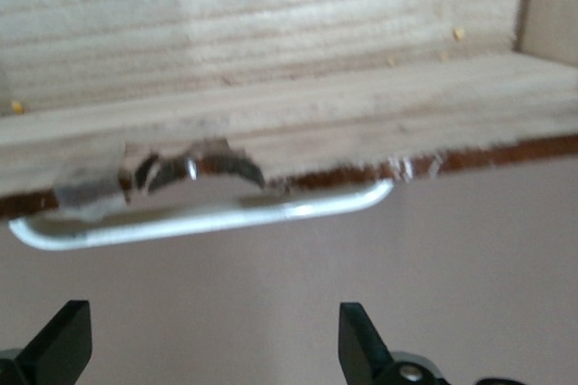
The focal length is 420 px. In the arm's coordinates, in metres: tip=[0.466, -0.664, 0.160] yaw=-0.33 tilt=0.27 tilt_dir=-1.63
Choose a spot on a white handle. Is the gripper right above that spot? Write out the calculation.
White handle: pixel (205, 220)
Spot straight below the gripper: (210, 212)
Offset right in the picture ~ -0.003 m
Offset up in the picture ~ -0.005 m
Picture right, in the arm's axes = (cos(yaw), sin(yaw)) = (cos(-0.33), sin(-0.33)) = (0.946, -0.324)
Picture up, in the arm's axes = (-sin(yaw), cos(yaw)) = (0.324, 0.946)
Move = offset right * picture right + offset up * picture up = -0.003 * (0.946, -0.324) + (-0.005) * (0.324, 0.946) = (-0.004, -0.004) m
Goal = tip + move = (0.466, -0.664) + (-0.004, -0.004) = (0.462, -0.668) m
Length of the move = sqrt((-0.004)**2 + (-0.004)**2) = 0.006 m
Lined up (within 0.02 m)? 0.006 < 0.02, so yes
